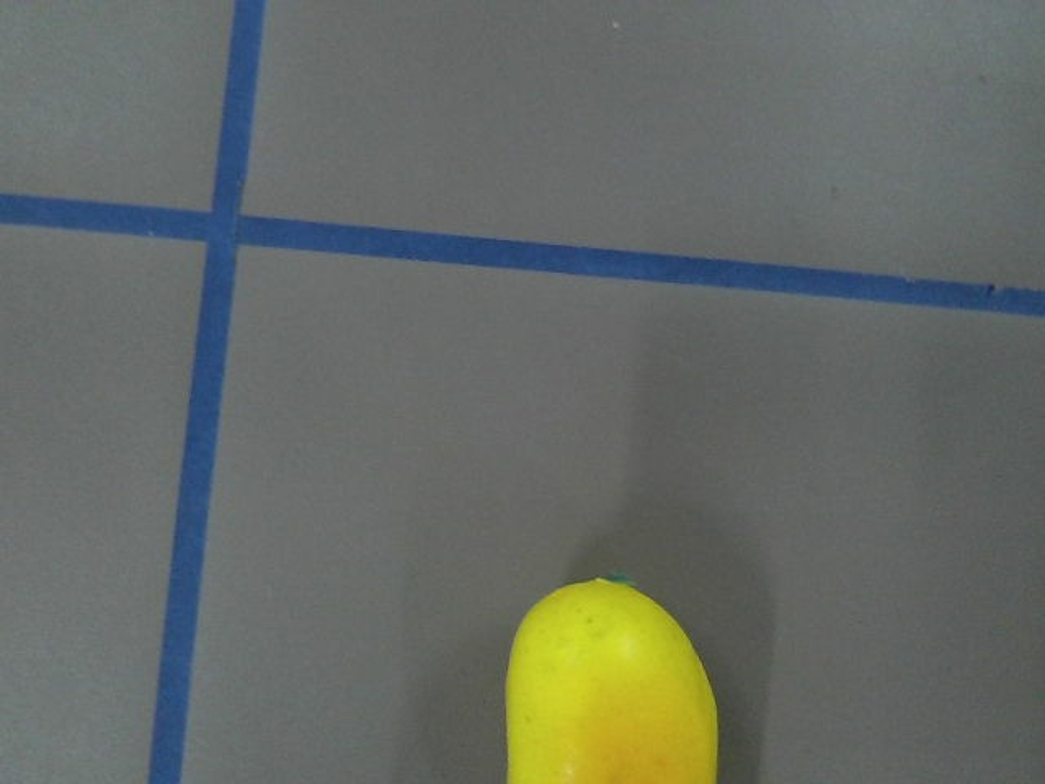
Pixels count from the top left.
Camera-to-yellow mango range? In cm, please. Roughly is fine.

19 cm

